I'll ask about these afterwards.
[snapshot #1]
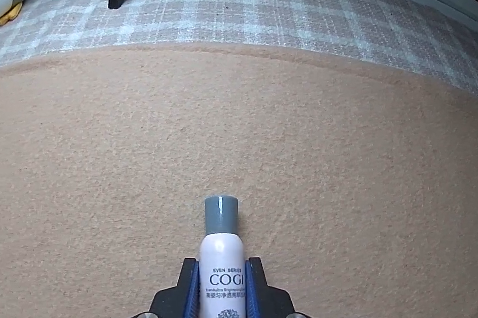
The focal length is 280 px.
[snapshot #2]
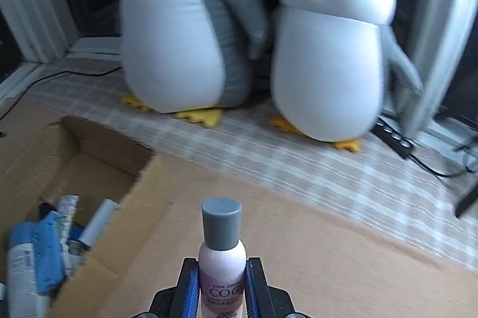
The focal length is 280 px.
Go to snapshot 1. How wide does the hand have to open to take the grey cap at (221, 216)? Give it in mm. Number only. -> 15
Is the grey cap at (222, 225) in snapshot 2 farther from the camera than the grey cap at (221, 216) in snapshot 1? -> No
